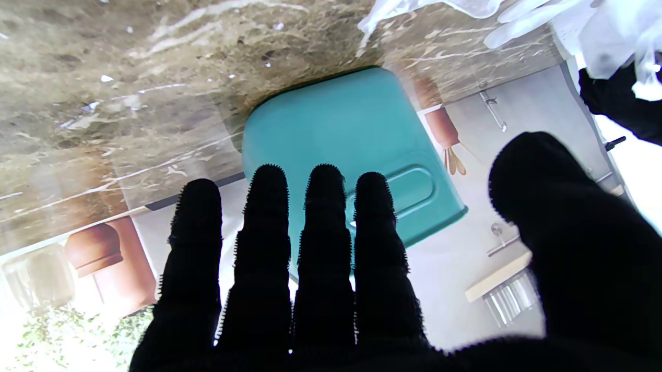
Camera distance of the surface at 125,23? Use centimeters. 10.5 centimeters
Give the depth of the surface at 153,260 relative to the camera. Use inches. 18.9 inches
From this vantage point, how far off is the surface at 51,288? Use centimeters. 41.7 centimeters
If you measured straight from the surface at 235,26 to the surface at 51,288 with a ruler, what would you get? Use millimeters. 531 millimeters
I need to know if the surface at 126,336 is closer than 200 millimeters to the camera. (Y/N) N
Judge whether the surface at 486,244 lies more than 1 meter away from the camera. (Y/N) N
